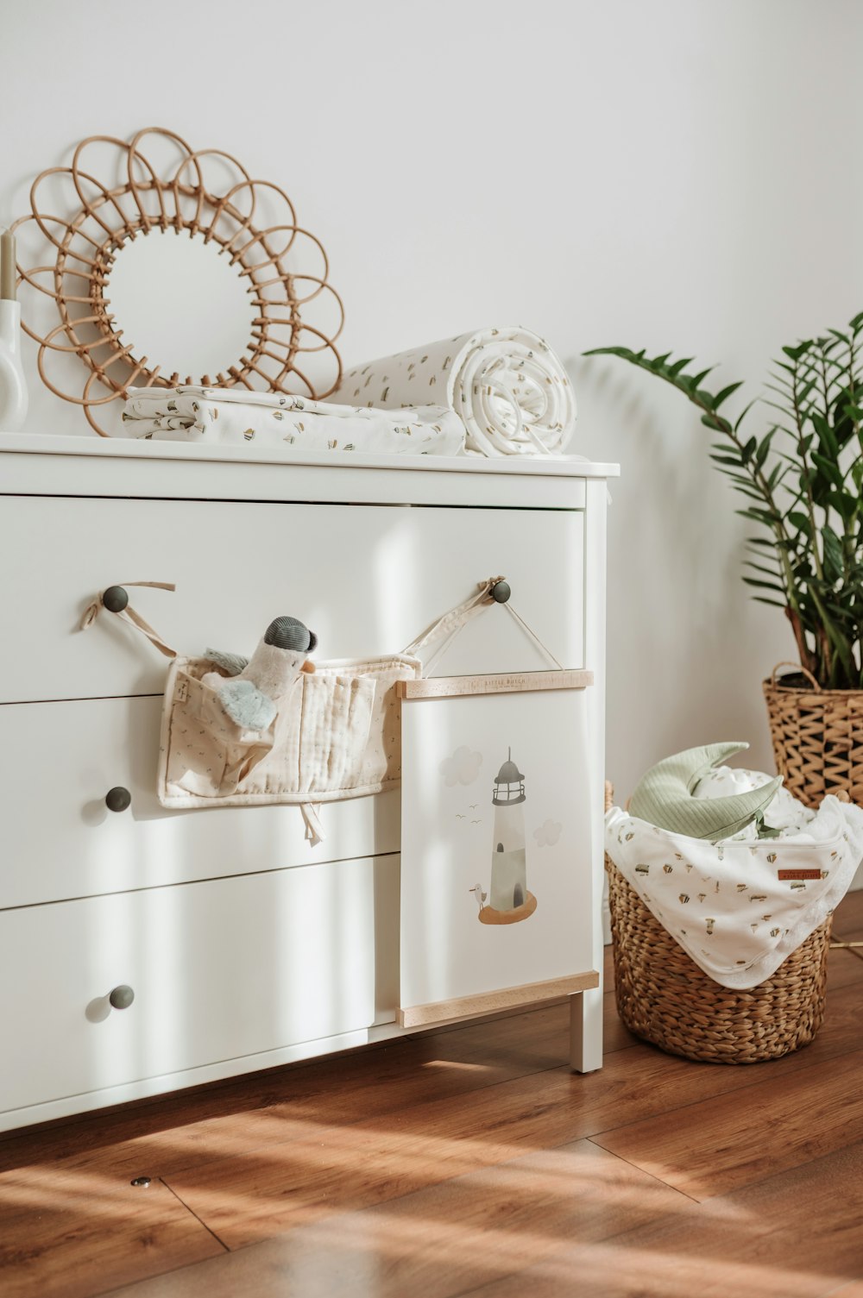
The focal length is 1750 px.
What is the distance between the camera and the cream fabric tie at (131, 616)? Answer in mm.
Depth: 2137 millimetres.
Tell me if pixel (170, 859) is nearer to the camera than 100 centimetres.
nope
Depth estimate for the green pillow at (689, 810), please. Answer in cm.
I'd say 264.4 centimetres.
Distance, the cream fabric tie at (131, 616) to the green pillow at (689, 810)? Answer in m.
It comes to 0.951 metres.
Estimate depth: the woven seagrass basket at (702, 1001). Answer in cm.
That's 256.6 centimetres.
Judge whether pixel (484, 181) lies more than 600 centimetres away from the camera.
nope
